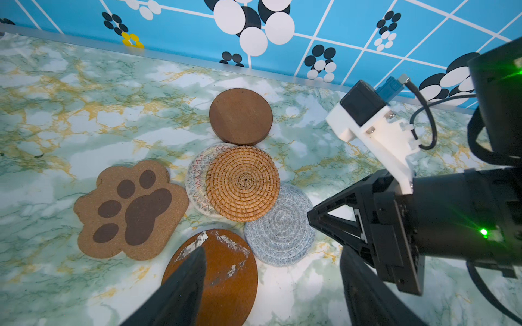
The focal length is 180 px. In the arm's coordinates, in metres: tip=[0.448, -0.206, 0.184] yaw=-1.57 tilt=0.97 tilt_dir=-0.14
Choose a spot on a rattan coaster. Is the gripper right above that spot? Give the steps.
Rattan coaster: pixel (242, 174)
Going straight down, the gripper lands at: (244, 256)
Offset right in the picture ≈ -0.010 m
Offset up in the picture ≈ 0.101 m
Picture right, in the arm's axes = (cos(yaw), sin(yaw)) = (cos(-1.57), sin(-1.57)) = (0.001, -1.000)
Picture up, in the arm's axes = (-sin(yaw), cos(yaw)) = (1.000, 0.001)
Move = offset right × picture right + offset up × picture up = -0.010 × (0.001, -1.000) + 0.101 × (1.000, 0.001) = (0.101, 0.010) m
Goal = tip + move = (0.448, -0.206) + (0.101, 0.010) = (0.549, -0.196) m
Distance to move = √(0.101² + 0.010²) = 0.101 m
Lined up (within 0.02 m)? 0.101 ≥ 0.02, so no
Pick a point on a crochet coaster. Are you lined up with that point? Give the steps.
Crochet coaster: pixel (280, 235)
Going straight down, the gripper lands at: (244, 256)
Offset right in the picture ≈ 0.050 m
Offset up in the picture ≈ 0.024 m
Picture right, in the arm's axes = (cos(yaw), sin(yaw)) = (cos(-1.57), sin(-1.57)) = (0.001, -1.000)
Picture up, in the arm's axes = (-sin(yaw), cos(yaw)) = (1.000, 0.001)
Move = offset right × picture right + offset up × picture up = 0.050 × (0.001, -1.000) + 0.024 × (1.000, 0.001) = (0.024, -0.050) m
Goal = tip + move = (0.448, -0.206) + (0.024, -0.050) = (0.472, -0.256) m
Distance to move = √(0.024² + (-0.050)²) = 0.055 m
Lined up (within 0.02 m)? 0.055 ≥ 0.02, so no
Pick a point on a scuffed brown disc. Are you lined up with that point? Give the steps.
Scuffed brown disc: pixel (240, 113)
Going straight down, the gripper lands at: (244, 256)
Offset right in the picture ≈ -0.021 m
Offset up in the picture ≈ 0.206 m
Picture right, in the arm's axes = (cos(yaw), sin(yaw)) = (cos(-1.57), sin(-1.57)) = (0.001, -1.000)
Picture up, in the arm's axes = (-sin(yaw), cos(yaw)) = (1.000, 0.001)
Move = offset right × picture right + offset up × picture up = -0.021 × (0.001, -1.000) + 0.206 × (1.000, 0.001) = (0.206, 0.021) m
Goal = tip + move = (0.448, -0.206) + (0.206, 0.021) = (0.654, -0.185) m
Distance to move = √(0.206² + 0.021²) = 0.207 m
Lined up (within 0.02 m)? 0.207 ≥ 0.02, so no
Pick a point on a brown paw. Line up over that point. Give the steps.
Brown paw: pixel (131, 213)
Going straight down, the gripper lands at: (244, 256)
Offset right in the picture ≈ -0.145 m
Offset up in the picture ≈ 0.045 m
Picture right, in the arm's axes = (cos(yaw), sin(yaw)) = (cos(-1.57), sin(-1.57)) = (0.001, -1.000)
Picture up, in the arm's axes = (-sin(yaw), cos(yaw)) = (1.000, 0.001)
Move = offset right × picture right + offset up × picture up = -0.145 × (0.001, -1.000) + 0.045 × (1.000, 0.001) = (0.045, 0.145) m
Goal = tip + move = (0.448, -0.206) + (0.045, 0.145) = (0.493, -0.061) m
Distance to move = √(0.045² + 0.145²) = 0.152 m
Already lined up (within 0.02 m)? 0.152 ≥ 0.02, so no
